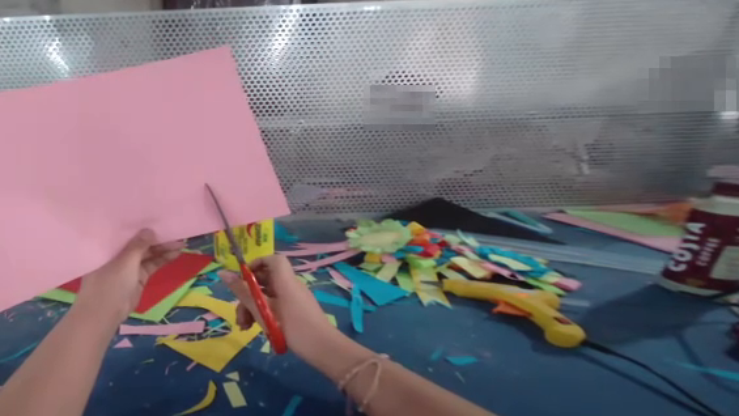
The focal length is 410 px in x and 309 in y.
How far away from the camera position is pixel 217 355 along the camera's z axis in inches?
15.11

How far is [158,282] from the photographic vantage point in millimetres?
500

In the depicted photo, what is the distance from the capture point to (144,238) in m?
0.338

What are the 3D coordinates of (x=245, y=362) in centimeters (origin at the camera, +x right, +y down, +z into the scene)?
(-10.6, 19.3, 38.4)

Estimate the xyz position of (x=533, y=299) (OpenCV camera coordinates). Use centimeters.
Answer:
(15.9, 13.3, 59.3)

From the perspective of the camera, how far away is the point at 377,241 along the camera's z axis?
0.672 metres

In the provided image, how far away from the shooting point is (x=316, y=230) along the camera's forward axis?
2.577 ft

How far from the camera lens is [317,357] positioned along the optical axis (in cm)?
33.2

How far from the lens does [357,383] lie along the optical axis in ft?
1.065

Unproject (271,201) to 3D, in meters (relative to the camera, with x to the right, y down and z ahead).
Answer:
(-0.084, -0.008, 0.391)

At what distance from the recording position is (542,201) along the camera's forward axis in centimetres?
108.0

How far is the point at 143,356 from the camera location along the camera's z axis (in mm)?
355
